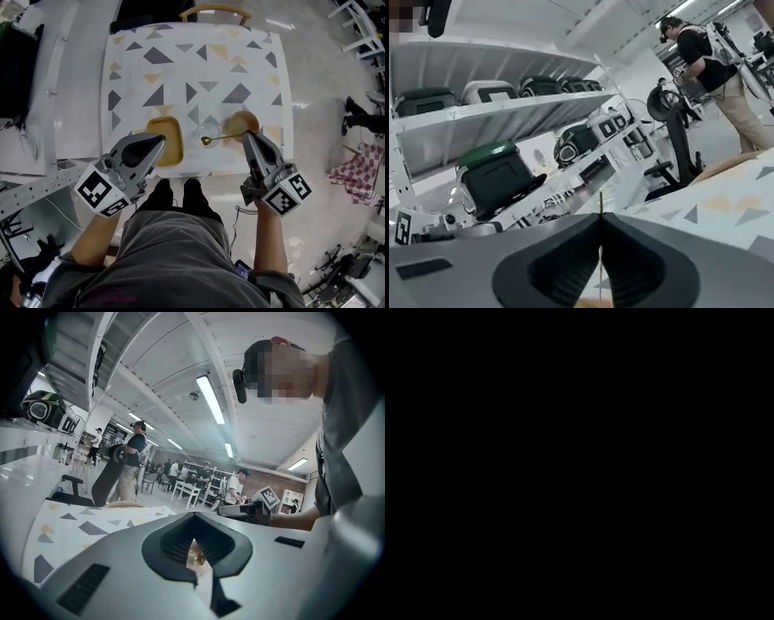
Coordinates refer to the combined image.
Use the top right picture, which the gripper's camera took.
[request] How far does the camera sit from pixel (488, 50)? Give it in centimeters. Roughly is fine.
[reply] The camera is 84 centimeters from pixel (488, 50).
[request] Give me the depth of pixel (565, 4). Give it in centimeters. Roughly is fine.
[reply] Roughly 181 centimeters from the viewpoint.
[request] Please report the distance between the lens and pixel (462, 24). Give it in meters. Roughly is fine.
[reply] 1.34 meters or so.
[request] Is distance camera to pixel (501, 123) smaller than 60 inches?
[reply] Yes.
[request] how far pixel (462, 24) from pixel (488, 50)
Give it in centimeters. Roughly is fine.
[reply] Straight line: 119 centimeters.
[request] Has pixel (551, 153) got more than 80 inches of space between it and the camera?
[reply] Yes.
